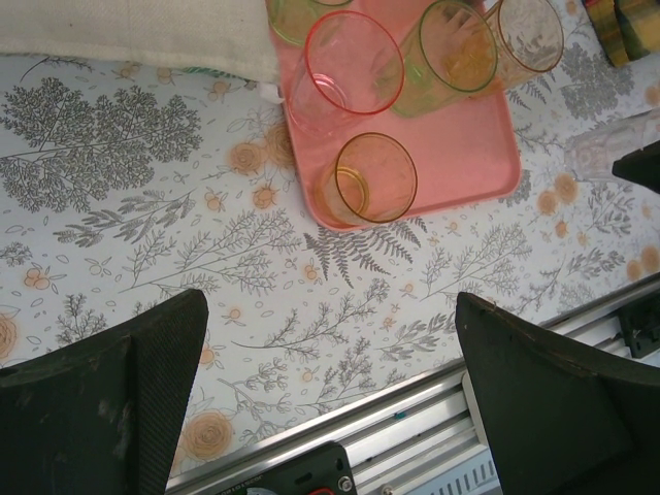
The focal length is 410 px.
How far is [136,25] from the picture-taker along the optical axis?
25.5cm

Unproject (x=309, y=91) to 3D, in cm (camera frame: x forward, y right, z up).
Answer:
(30.7, -1.2, 12.0)

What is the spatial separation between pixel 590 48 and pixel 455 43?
28.8cm

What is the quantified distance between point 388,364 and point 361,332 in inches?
1.74

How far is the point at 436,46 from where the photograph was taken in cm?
40.8

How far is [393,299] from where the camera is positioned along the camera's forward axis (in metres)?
0.410

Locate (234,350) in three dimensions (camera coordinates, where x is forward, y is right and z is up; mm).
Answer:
(351, -80, -89)

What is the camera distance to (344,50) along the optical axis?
0.378 metres

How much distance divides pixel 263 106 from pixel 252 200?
0.090 metres

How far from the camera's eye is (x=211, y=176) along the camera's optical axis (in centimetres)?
35.5

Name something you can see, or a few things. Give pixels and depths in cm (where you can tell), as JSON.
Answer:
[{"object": "orange glass", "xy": [528, 31]}, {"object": "green glass", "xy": [294, 10]}, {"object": "clear glass", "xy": [606, 155]}, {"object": "pillow", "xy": [124, 26], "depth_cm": 25.3}]

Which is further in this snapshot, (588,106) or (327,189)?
(588,106)

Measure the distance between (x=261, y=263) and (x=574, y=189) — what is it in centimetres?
41.7

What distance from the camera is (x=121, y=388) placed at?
3.51 inches

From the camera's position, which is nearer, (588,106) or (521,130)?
(521,130)

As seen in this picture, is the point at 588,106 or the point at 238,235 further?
the point at 588,106

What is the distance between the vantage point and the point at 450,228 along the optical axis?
0.441 meters

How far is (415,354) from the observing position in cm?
41.4
